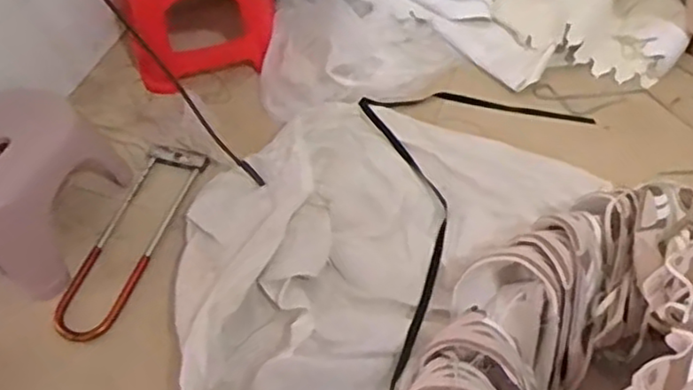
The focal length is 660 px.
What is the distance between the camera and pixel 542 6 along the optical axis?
4.716 ft

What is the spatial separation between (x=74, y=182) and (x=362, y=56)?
604mm

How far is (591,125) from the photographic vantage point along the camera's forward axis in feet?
4.18

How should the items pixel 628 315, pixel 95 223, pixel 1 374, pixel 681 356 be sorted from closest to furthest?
pixel 681 356, pixel 628 315, pixel 1 374, pixel 95 223

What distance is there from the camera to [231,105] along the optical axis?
138.1cm

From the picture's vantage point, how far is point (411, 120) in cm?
129.9

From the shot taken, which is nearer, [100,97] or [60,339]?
[60,339]

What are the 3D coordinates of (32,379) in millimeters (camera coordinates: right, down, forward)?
(-475, 279, 998)

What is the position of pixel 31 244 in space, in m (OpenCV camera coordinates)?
(-0.514, 0.080, 1.076)

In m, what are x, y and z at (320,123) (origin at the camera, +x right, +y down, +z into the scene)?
(-0.049, -0.134, 1.244)

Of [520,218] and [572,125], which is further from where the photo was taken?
[572,125]

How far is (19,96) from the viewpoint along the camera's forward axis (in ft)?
3.48

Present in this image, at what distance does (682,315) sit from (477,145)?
1.876 feet

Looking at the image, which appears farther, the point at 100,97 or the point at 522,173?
the point at 100,97

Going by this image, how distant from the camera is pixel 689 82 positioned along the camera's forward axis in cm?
133.1

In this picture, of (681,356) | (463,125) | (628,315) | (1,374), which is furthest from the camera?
(463,125)

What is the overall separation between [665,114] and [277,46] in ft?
2.60

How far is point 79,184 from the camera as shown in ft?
3.96

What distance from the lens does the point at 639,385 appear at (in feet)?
2.30

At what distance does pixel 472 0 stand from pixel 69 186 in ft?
3.12

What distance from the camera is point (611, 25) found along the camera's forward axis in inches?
55.41

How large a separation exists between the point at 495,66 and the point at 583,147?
0.854 feet

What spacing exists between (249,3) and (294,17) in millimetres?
147
